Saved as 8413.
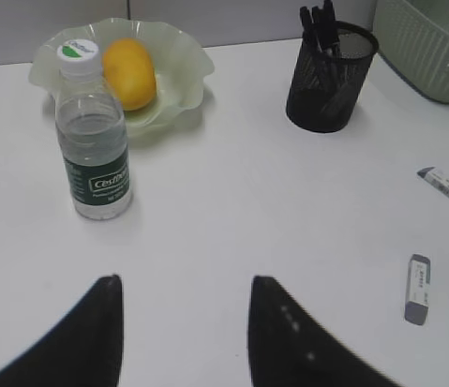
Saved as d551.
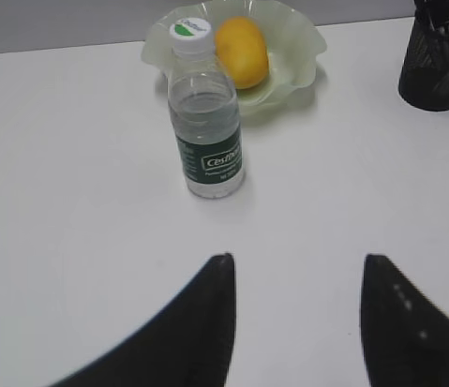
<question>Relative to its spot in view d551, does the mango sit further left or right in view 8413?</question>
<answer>Left</answer>
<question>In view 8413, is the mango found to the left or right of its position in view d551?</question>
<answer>Left</answer>
